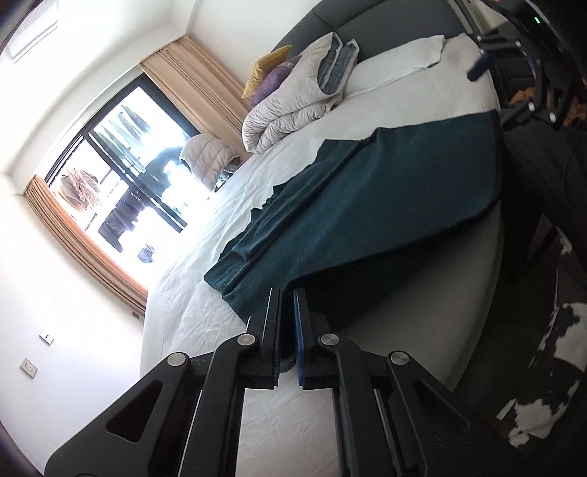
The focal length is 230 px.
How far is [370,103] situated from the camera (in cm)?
75.0

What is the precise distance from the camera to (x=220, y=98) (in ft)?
8.02

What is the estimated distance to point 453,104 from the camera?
35.8 cm

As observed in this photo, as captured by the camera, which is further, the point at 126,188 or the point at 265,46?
the point at 126,188

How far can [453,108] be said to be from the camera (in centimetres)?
34.9

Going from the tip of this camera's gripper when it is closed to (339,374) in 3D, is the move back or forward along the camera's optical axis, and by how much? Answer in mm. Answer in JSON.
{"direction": "back", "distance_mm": 68}

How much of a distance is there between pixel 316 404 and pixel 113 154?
330.7cm

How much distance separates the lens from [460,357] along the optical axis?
122mm

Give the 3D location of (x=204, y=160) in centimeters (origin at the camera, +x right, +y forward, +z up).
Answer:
(-91.7, 234.8, 84.9)

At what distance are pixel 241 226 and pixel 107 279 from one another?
8.207 ft

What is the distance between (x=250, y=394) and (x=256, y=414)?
0.03 meters

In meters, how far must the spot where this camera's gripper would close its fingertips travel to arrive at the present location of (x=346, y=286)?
0.11

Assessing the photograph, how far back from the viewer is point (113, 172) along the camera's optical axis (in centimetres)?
226.3

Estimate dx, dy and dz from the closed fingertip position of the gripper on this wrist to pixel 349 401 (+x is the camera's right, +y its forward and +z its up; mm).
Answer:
(18, -81, -11)

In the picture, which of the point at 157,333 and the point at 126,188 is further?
the point at 126,188

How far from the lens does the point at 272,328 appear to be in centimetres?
9.0

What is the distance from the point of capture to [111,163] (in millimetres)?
2197

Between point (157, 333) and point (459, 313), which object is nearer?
point (459, 313)

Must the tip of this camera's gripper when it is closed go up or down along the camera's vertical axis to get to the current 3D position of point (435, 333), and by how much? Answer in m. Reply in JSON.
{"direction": "down", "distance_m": 0.048}

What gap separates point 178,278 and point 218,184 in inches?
77.33

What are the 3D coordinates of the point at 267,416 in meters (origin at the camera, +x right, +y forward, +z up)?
(-0.022, 0.205, -0.210)

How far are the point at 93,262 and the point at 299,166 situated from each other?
267.4cm

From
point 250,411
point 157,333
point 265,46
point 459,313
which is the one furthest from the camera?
point 265,46

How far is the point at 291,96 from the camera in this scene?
3.664 ft

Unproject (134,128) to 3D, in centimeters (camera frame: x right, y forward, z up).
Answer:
(-206.7, 232.7, 145.9)

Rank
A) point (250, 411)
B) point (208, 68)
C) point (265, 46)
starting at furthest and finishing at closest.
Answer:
point (208, 68)
point (265, 46)
point (250, 411)

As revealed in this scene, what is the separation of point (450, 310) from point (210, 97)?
3084 millimetres
